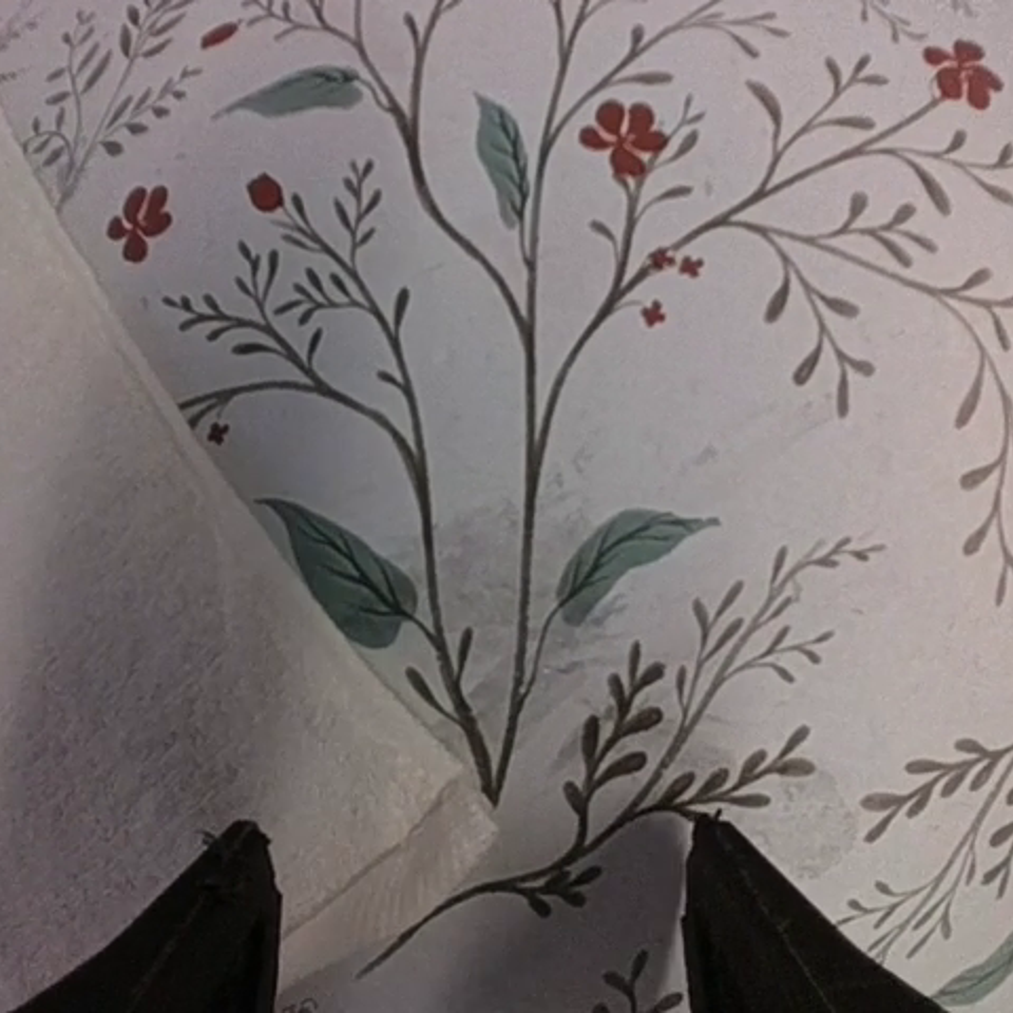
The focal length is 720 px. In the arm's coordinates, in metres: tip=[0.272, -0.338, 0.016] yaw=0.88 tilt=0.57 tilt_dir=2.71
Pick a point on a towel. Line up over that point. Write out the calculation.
Towel: at (74, 670)
Going straight down, the gripper lands at: (494, 831)
Gap right in the picture ~ -0.081 m
Gap up in the picture ~ 0.021 m
Picture right, in the arm's axes = (cos(yaw), sin(yaw)) = (cos(0.88), sin(0.88)) = (0.637, 0.771)
Picture up, in the arm's axes = (-sin(yaw), cos(yaw)) = (-0.771, 0.637)
Move = gap right * picture right + gap up * picture up = -0.081 * (0.637, 0.771) + 0.021 * (-0.771, 0.637) = (-0.068, -0.049) m
Target = tip + move = (0.272, -0.338) + (-0.068, -0.049) = (0.204, -0.387) m
Length of the move = sqrt((-0.068)**2 + (-0.049)**2) = 0.084 m
Already lined up (within 0.02 m)? 0.084 >= 0.02, so no
